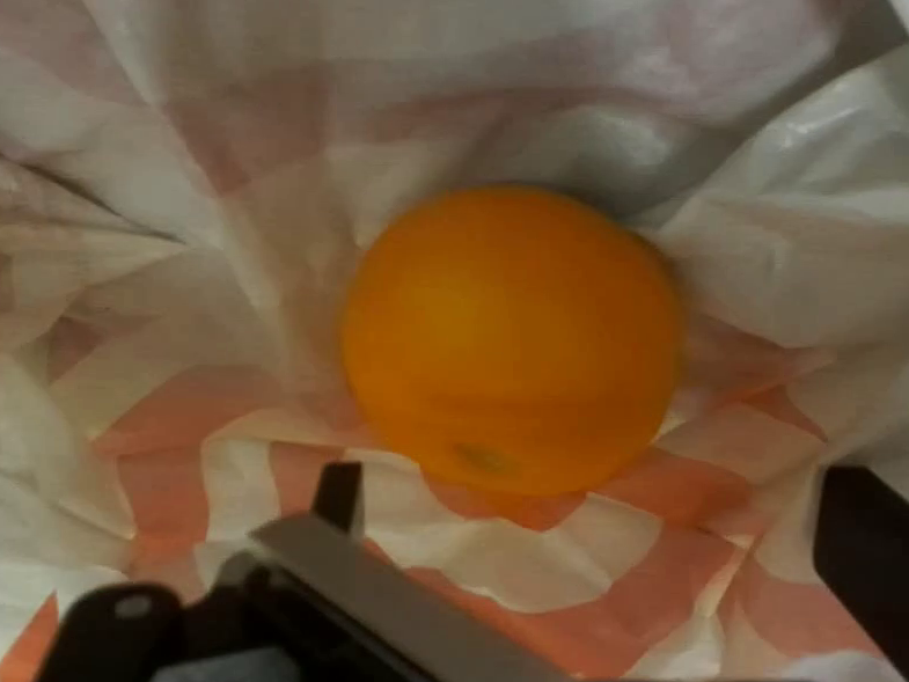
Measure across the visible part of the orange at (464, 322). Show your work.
Actual span ≈ 8.1 cm
Opposite edges: (357, 271), (664, 417)
Apparent span = √((664 − 357)² + (417 − 271)²) = 340 px
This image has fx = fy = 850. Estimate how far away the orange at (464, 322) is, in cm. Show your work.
Depth = focal length × actual span / apparent span = 850 × 8.1 / 340 = 20.2 cm
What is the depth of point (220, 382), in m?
0.264
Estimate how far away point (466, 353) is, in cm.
18.8
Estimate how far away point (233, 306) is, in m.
0.238
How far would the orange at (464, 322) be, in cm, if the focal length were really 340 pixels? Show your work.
Depth = focal length × actual span / apparent span = 340 × 8.1 / 340 = 8.1 cm
